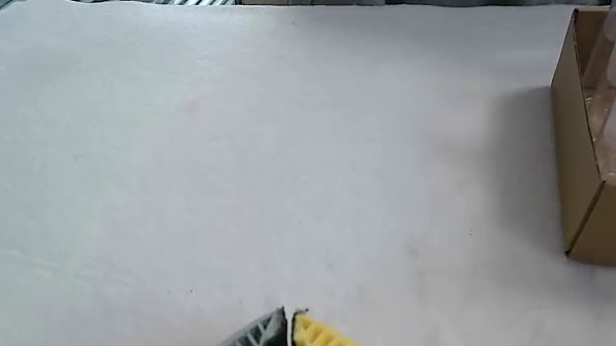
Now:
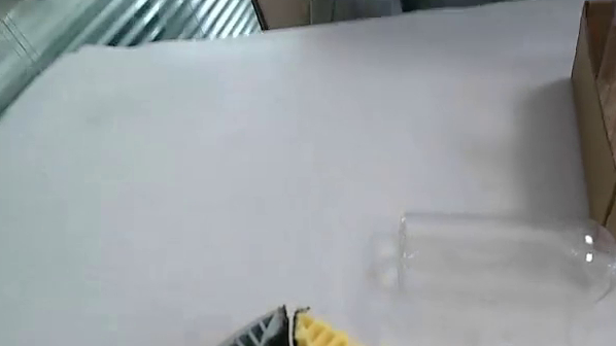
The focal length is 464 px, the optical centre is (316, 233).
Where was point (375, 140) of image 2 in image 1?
[347, 127]
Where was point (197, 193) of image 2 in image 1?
[148, 162]
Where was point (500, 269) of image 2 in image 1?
[467, 270]
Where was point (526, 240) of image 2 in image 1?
[496, 243]
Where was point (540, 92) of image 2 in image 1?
[518, 97]
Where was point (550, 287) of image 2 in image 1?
[518, 293]
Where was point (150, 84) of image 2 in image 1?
[109, 44]
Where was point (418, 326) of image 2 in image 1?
[378, 324]
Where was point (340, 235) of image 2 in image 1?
[302, 220]
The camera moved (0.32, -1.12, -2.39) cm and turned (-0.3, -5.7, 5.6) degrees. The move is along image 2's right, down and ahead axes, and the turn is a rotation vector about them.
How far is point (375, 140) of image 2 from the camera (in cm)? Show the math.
Same point in image 1: (347, 127)
Lens distortion: small
Corrected for the turn = (347, 127) rotated by (0.3, 5.7, -5.6) degrees = (383, 118)
Shift in y = 118 - 140 = -22 px
Pixels from centre = 118 - 233 = -115 px
Depth = (focal length · move down - pixels from centre · move ahead) / shift = (464 · (-1.12) - (-115) · (-2.39)) / (-22) = (-519.68 - 274.85) / (-22) = -794.53 / (-22) = 36.1 cm
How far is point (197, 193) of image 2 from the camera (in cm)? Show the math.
Same point in image 1: (148, 162)
Lens distortion: small
Corrected for the turn = (148, 162) rotated by (0.3, 5.7, -5.6) degrees = (192, 176)
Shift in y = 176 - 193 = -17 px
Pixels from centre = 176 - 233 = -57 px
Depth = (focal length · move down - pixels from centre · move ahead) / shift = (464 · (-1.12) - (-57) · (-2.39)) / (-17) = (-519.68 - 136.23) / (-17) = -655.91 / (-17) = 38.6 cm
